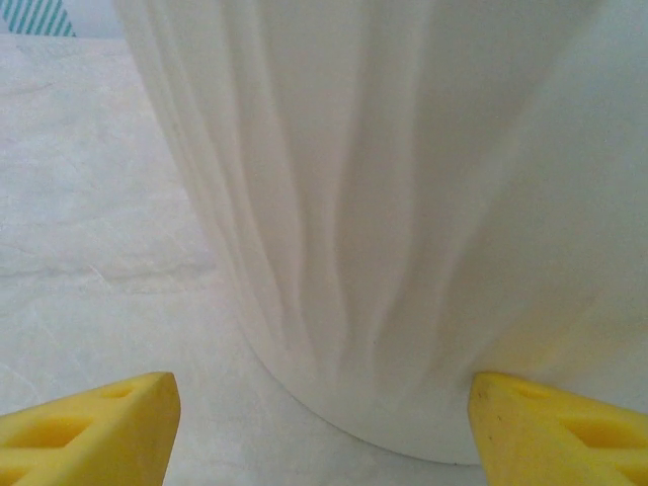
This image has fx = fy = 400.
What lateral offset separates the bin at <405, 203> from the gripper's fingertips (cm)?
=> Right: 1.3cm.
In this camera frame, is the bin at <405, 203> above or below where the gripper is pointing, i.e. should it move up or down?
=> Up.
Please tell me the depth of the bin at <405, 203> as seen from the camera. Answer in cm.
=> 6.7cm.
